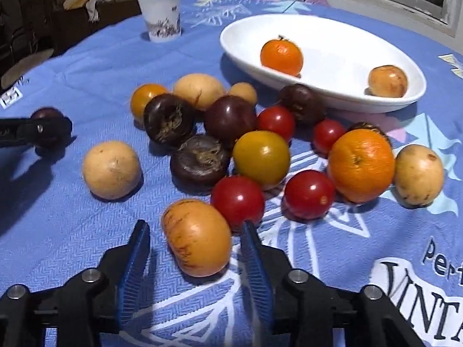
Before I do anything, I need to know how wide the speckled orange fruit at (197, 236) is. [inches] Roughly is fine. 1 inch
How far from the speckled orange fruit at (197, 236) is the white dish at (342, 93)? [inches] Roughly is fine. 6 inches
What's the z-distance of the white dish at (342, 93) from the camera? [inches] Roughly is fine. 7 inches
